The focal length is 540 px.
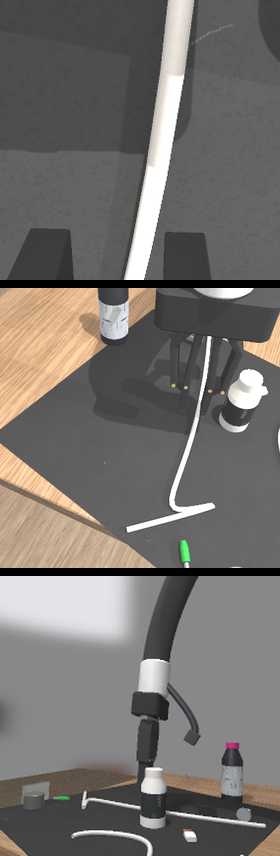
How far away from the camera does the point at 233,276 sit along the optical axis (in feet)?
0.623

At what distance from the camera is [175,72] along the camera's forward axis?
0.460ft

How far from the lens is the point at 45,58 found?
0.483ft

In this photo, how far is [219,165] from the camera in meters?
0.164

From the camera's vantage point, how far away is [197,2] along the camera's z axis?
0.448ft

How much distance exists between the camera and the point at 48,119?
0.158m

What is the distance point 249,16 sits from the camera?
138mm

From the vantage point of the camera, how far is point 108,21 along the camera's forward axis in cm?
14.0

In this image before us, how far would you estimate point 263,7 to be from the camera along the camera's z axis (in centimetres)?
13.6
